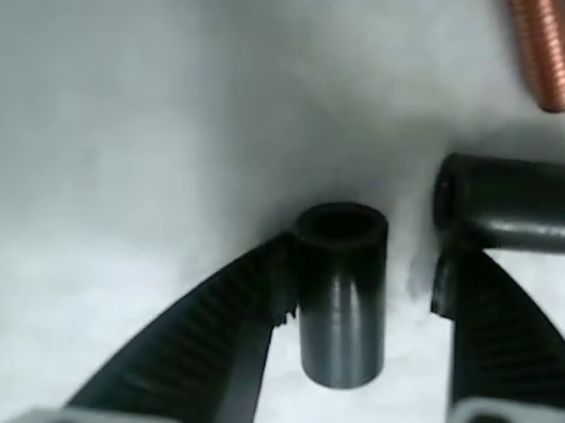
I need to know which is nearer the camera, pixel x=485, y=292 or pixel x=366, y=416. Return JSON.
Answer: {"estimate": "pixel x=485, y=292"}
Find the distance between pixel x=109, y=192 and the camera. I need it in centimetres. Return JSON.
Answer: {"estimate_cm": 10.3}
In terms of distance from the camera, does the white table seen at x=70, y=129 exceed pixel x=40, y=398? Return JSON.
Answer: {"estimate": false}
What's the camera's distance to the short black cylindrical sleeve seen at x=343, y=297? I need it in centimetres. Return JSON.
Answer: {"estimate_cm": 10.4}
